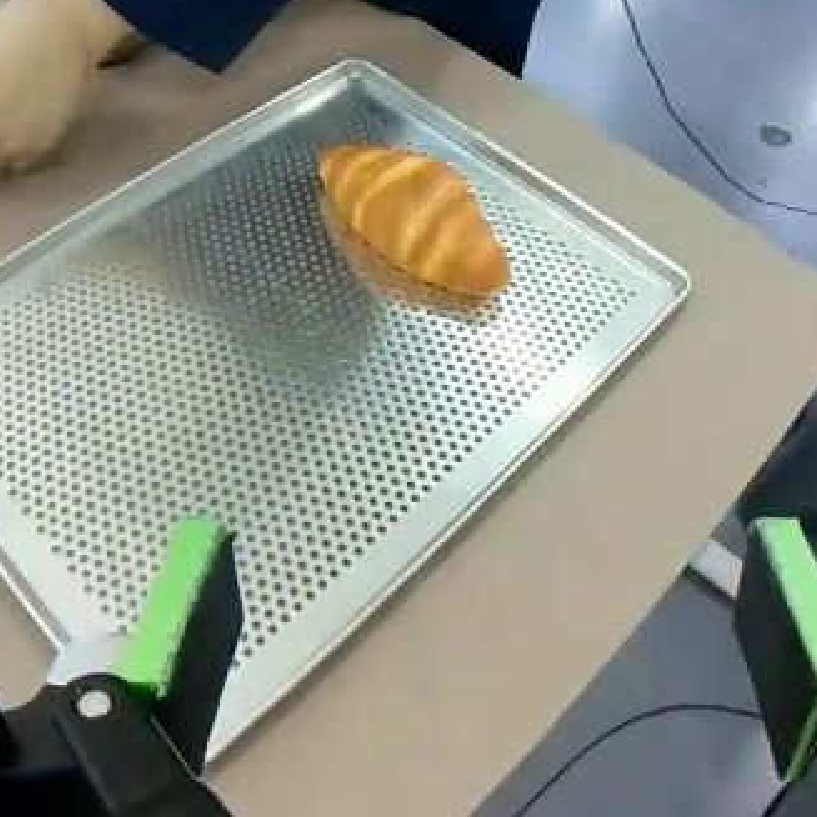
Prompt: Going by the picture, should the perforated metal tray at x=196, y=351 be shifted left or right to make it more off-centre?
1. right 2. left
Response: 2.

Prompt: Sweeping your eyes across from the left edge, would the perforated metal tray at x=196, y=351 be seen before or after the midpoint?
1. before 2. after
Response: 1.

